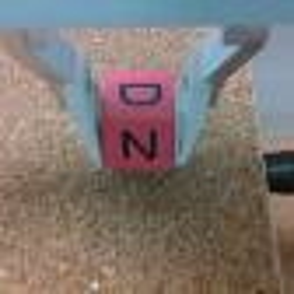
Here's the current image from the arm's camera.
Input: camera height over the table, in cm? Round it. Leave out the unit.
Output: 16
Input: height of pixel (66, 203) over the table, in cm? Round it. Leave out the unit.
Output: 0
